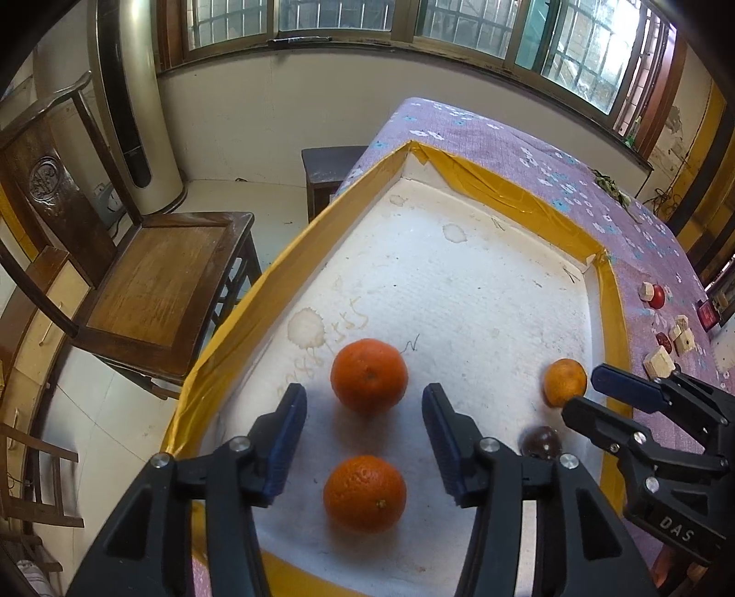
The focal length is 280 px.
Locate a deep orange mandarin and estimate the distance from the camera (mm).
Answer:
(369, 376), 116 mm

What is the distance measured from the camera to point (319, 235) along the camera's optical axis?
152mm

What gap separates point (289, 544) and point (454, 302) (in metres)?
0.17

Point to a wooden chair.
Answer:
[151,284]

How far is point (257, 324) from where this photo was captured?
0.414 ft

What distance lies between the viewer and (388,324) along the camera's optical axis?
0.16m

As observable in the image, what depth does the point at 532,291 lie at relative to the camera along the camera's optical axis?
0.651ft

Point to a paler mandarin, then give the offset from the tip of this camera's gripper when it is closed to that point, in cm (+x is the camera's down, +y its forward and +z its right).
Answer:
(565, 383), offset (0.5, 0.2, 12.0)

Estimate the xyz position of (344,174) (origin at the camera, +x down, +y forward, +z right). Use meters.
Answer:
(-0.415, 0.754, -0.054)

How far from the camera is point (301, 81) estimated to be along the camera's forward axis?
0.93 metres

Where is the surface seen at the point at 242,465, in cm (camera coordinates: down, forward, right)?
(4.3, 6.9, -3.5)

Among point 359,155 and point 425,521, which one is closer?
point 425,521

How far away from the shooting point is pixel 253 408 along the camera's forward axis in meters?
0.13

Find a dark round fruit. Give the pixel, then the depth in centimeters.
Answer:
(541,442), 11.7 centimeters

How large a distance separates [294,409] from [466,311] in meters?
0.13

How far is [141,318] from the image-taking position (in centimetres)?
44.5

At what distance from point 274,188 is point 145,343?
1.31m

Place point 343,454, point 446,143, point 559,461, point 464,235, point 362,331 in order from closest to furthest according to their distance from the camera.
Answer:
point 559,461 < point 343,454 < point 362,331 < point 464,235 < point 446,143

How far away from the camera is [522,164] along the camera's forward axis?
0.35 m

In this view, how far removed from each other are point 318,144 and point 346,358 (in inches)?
56.21

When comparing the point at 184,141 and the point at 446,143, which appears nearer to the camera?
the point at 446,143
